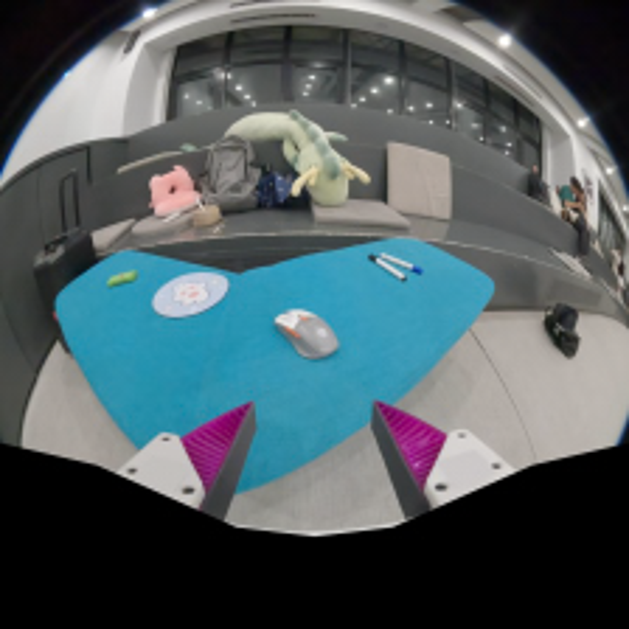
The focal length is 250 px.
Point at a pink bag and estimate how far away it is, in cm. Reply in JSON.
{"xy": [175, 192], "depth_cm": 115.7}
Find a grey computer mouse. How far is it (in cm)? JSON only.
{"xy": [304, 332], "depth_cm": 39.5}
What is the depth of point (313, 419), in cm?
30.8
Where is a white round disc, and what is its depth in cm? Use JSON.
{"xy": [189, 293], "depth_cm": 53.8}
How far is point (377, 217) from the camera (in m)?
1.068
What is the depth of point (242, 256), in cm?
95.1
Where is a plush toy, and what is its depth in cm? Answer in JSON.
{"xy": [315, 155], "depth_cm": 100.9}
